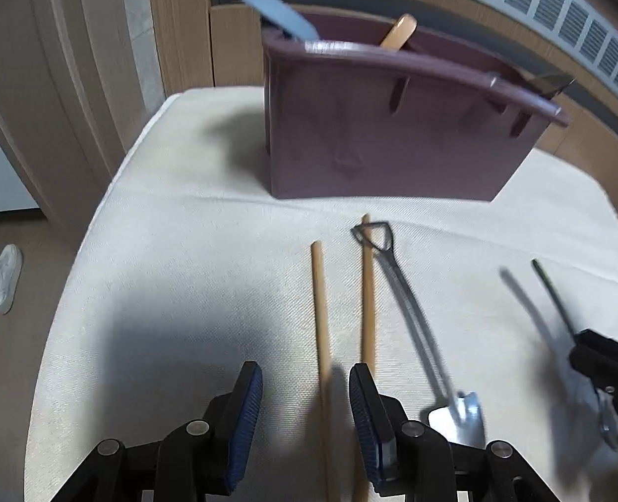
The distance from the camera to the dark spoon at pixel (552, 297) is 172 mm.
The distance from the camera to point (358, 387) is 97 mm.
The distance from the camera to the purple utensil caddy at pixel (379, 143) is 158 mm.
The distance from the camera to the metal shovel-shaped spoon at pixel (408, 311) is 154 mm.
The distance from the camera to point (144, 74) is 224 mm.
The distance from the camera to point (258, 248) is 166 mm.
